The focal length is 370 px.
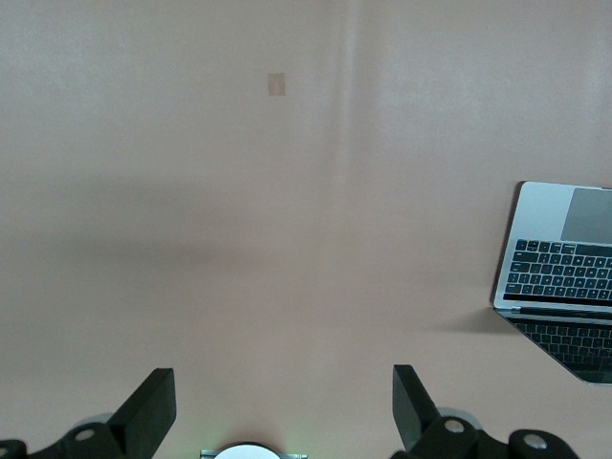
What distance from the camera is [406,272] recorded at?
1.945ft

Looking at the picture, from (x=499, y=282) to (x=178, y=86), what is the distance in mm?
574

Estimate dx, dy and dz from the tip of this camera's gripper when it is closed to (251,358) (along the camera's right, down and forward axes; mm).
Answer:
(-86, 148, 461)

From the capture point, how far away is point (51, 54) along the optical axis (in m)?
0.49

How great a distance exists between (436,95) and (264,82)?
24.3 cm

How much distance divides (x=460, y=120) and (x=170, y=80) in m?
0.41

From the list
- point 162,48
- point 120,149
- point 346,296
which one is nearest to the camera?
point 162,48

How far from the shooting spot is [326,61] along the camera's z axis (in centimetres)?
50.8

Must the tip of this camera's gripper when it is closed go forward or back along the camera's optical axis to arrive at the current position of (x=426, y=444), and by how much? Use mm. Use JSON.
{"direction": "back", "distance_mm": 68}

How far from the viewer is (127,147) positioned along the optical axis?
529mm

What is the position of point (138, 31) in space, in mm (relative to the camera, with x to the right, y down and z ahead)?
(-228, -271, 490)

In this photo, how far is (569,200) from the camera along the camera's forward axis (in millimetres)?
566

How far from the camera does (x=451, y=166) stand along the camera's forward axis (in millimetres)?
551

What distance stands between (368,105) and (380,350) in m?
0.40

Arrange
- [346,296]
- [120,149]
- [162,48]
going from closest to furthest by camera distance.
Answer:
[162,48] → [120,149] → [346,296]

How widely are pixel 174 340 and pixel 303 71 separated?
1.533ft

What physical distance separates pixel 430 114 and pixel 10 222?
642mm

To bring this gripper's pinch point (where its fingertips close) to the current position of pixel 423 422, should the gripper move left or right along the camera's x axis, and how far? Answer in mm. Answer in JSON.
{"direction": "right", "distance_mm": 45}

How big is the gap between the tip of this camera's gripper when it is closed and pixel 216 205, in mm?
424

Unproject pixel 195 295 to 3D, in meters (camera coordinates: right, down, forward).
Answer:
(-0.181, 0.098, 0.592)

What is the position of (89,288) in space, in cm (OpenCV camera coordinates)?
(-34.8, 8.7, 58.3)

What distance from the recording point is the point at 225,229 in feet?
1.85

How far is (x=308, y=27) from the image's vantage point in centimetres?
49.6

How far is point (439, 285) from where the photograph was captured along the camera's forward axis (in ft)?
1.97

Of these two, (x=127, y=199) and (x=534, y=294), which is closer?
(x=127, y=199)

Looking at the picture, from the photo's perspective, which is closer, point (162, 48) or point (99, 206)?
point (162, 48)
